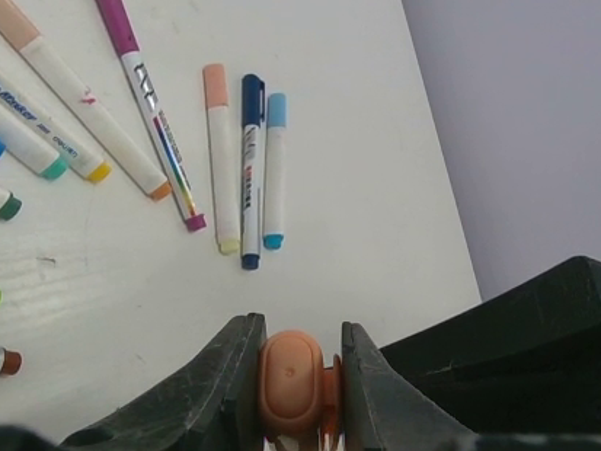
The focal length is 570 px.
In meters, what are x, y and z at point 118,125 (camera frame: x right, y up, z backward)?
(-0.089, 0.048, -0.285)

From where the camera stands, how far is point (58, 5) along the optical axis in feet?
0.94

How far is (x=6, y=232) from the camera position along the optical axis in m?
0.23

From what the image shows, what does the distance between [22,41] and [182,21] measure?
126 mm

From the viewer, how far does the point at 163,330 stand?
28.4 cm

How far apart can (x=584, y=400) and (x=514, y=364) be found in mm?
21

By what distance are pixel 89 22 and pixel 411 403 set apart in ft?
0.92

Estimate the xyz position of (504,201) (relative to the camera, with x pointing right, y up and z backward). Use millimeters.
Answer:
(274, 32, -758)

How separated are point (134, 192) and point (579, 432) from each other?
227mm

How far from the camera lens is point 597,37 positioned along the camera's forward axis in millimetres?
687

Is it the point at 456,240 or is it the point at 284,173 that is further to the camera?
the point at 456,240

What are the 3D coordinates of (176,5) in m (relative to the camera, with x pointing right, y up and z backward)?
(-0.076, 0.136, -0.365)

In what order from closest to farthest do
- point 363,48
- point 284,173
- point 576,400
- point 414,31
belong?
point 576,400
point 284,173
point 363,48
point 414,31

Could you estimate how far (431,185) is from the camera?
0.68 m

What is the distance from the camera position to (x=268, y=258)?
373mm

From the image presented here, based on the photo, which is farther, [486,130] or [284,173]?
[486,130]

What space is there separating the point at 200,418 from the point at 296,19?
1.507 ft

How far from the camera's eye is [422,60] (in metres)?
0.82

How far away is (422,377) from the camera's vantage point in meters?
0.17

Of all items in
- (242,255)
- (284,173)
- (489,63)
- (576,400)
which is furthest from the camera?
(489,63)

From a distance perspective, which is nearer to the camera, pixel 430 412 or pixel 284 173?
pixel 430 412

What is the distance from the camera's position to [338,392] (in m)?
0.13

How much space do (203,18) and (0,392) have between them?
0.873 ft
